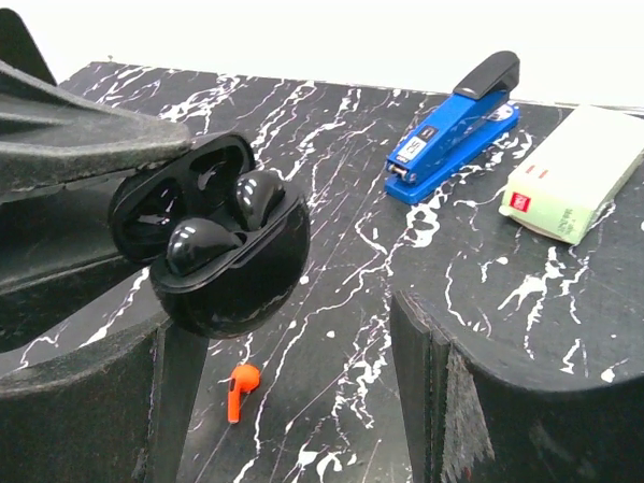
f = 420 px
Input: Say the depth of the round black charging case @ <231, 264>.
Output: 10.1cm
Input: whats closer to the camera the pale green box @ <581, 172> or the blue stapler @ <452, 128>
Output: The pale green box
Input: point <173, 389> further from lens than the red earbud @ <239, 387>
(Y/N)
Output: N
